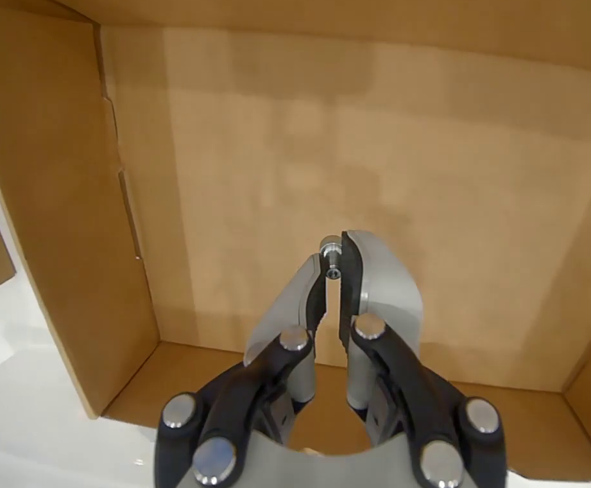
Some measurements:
Is the gap between the camera and the small metal stud @ <328, 248> smaller than 3 in? True or false?
Answer:
False.
Which object, point <540, 160> or point <147, 227>, has more distance to the camera?
Answer:
Between point <147, 227> and point <540, 160>, the one that lies farther from the camera is point <147, 227>.
How far into the scene is point <443, 186>, counting from the camera?
Answer:
The depth of point <443, 186> is 6.1 in.
What's the camera depth reading for point <582, 69>?
Answer:
In camera coordinates, point <582, 69> has a depth of 4.8 in.
How far into the scene is point <577, 335>, counting from the camera?
Answer:
The distance between the lens and point <577, 335> is 7.0 in.
Identify the one closer to the camera: point <468, 343> or point <43, 168>.
Answer:
Between point <43, 168> and point <468, 343>, the nearer to the camera turns out to be point <43, 168>.
Please determine how far apart point <540, 160> and the small metal stud @ <328, 248> are.
Answer:
Taking depth into account, point <540, 160> and the small metal stud @ <328, 248> are 4.6 in apart.
